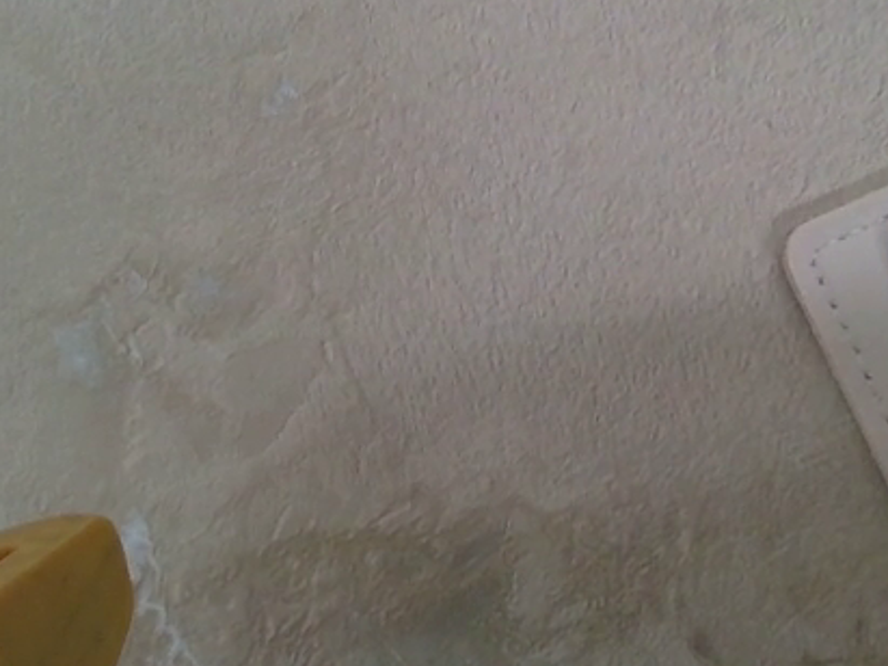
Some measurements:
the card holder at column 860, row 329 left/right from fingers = Right by 3.9 cm.
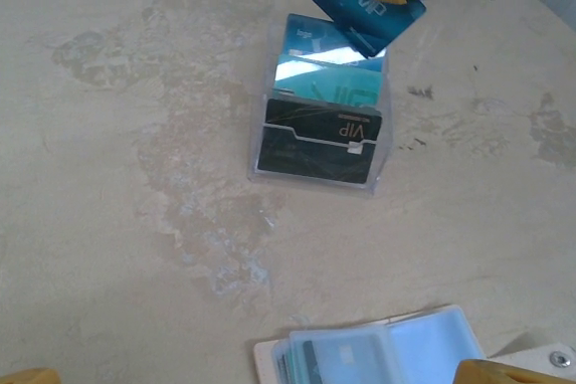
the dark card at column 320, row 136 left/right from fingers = Right by 5.1 cm.
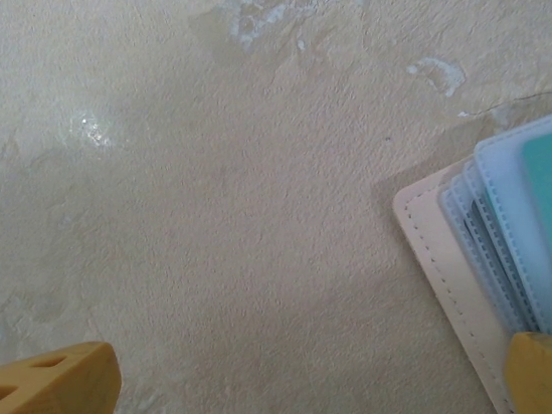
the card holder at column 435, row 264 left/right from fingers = Right by 3.4 cm.
